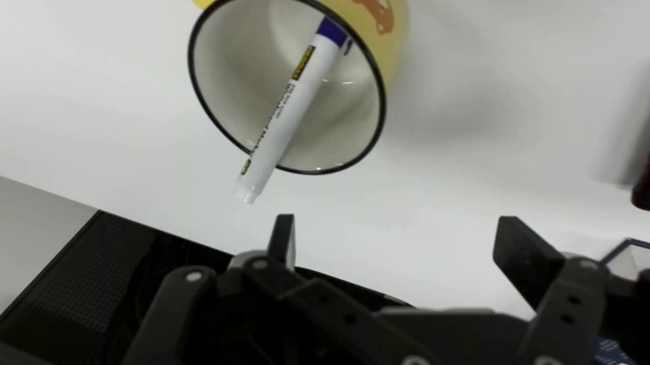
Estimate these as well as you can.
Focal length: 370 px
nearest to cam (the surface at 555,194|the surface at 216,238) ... The surface at 555,194.
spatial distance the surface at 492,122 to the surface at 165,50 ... 24.4 centimetres.
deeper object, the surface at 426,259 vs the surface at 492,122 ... The surface at 426,259.
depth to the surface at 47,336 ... 66.8 centimetres.
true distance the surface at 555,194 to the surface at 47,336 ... 81.9 centimetres.
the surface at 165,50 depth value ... 28.5 centimetres.
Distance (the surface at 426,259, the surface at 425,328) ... 29.5 centimetres.
